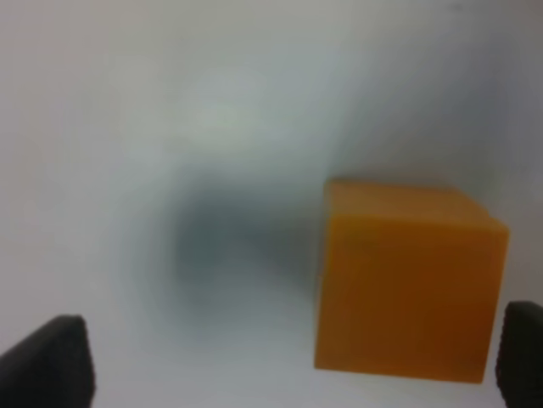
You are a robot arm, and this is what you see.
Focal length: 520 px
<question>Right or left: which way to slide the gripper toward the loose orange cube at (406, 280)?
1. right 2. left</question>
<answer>1</answer>
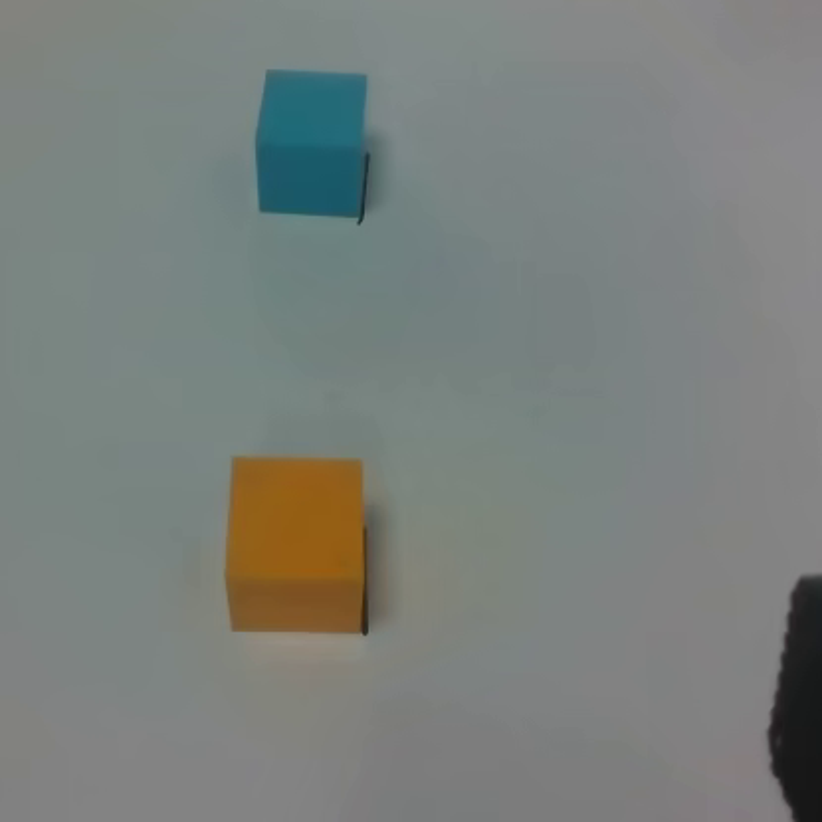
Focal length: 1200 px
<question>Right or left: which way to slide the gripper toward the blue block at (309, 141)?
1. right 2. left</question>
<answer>1</answer>
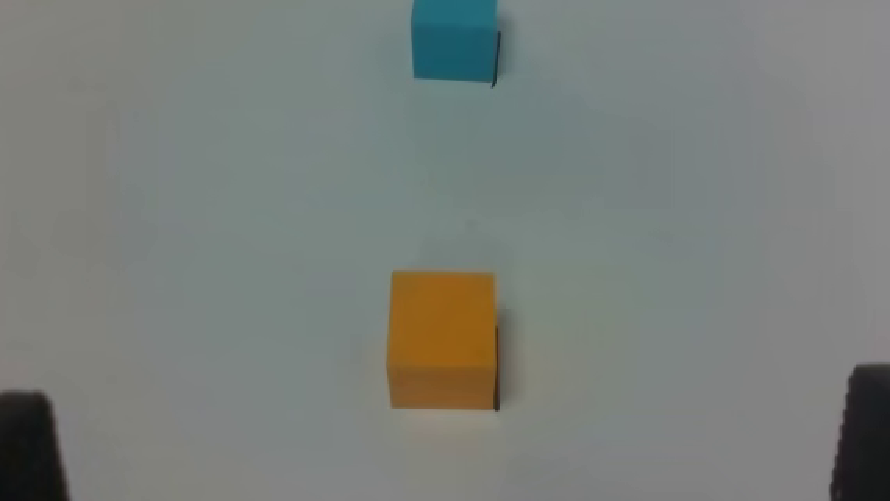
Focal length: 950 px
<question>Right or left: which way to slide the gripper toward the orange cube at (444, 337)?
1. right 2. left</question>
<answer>1</answer>
